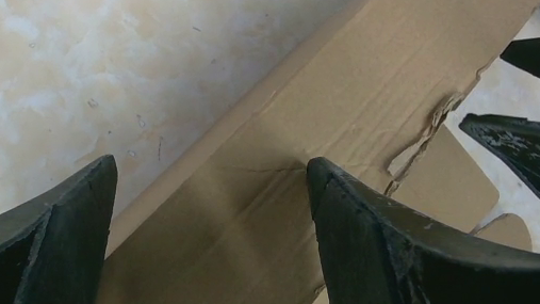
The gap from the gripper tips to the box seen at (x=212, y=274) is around 3.6 cm.
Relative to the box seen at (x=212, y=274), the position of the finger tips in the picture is higher.
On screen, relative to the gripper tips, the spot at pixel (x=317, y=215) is lower.
